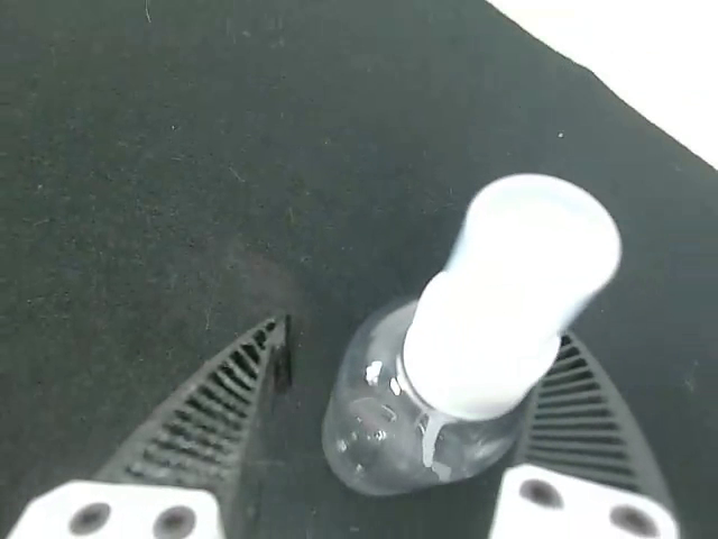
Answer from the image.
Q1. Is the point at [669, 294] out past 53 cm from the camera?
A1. nope

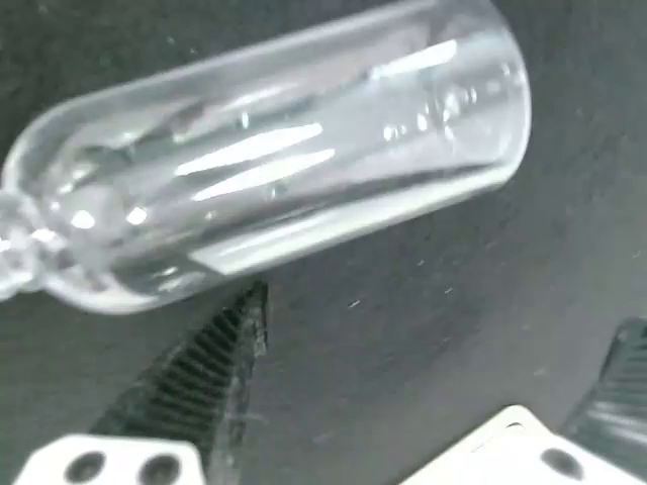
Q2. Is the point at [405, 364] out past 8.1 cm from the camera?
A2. yep

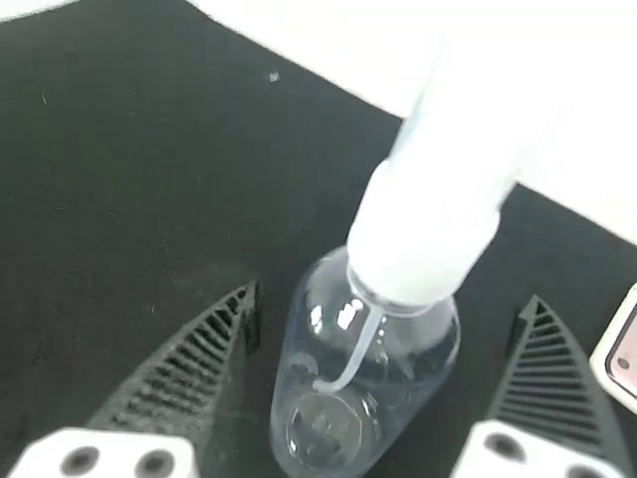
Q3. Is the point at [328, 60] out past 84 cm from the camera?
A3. nope

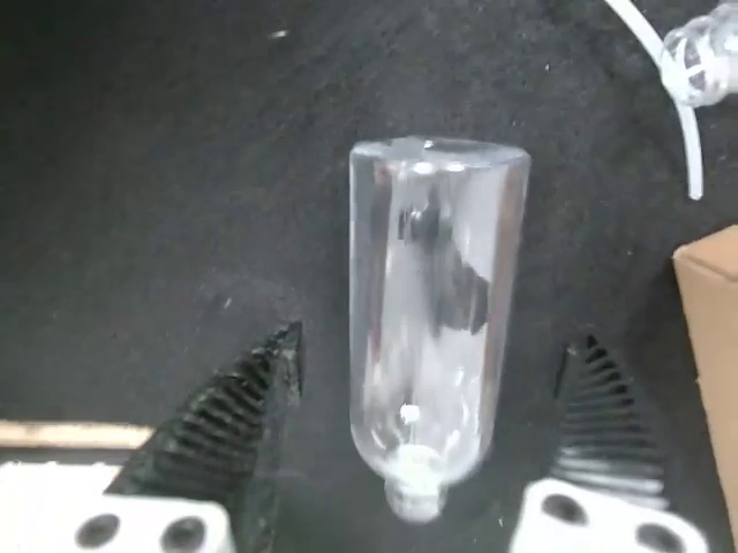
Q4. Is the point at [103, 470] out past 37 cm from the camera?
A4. nope

